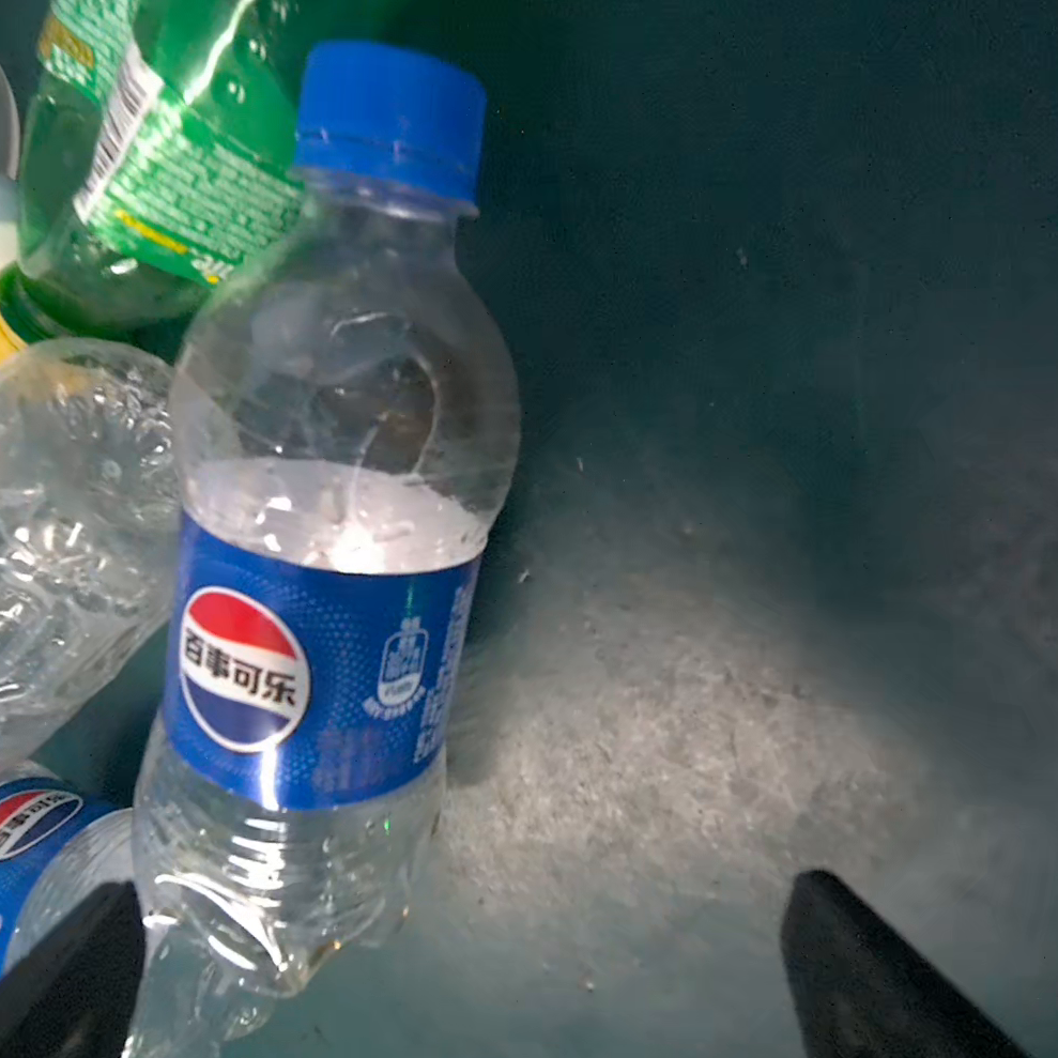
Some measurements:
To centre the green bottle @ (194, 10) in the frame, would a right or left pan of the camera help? left
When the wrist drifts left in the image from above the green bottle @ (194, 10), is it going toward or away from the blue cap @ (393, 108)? away from
